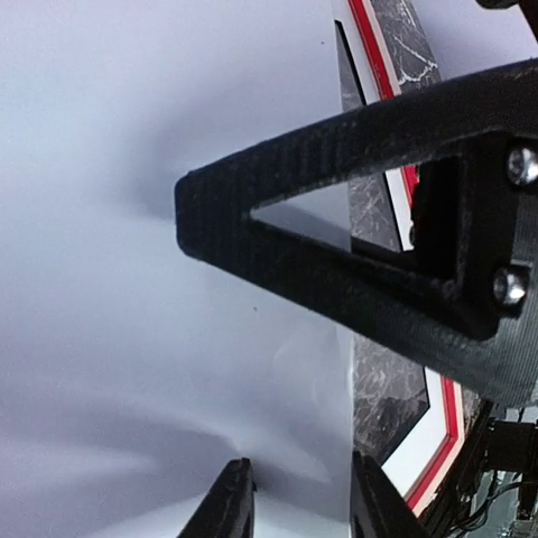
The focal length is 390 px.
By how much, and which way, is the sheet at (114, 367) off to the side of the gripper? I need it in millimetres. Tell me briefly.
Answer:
Estimate: 65 millimeters to the left.
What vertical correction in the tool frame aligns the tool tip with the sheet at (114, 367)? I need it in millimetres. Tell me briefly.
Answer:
The sheet at (114, 367) is 6 millimeters up.
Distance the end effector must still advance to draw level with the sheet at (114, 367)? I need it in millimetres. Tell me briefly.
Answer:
Roughly 36 millimeters ahead of the tips.
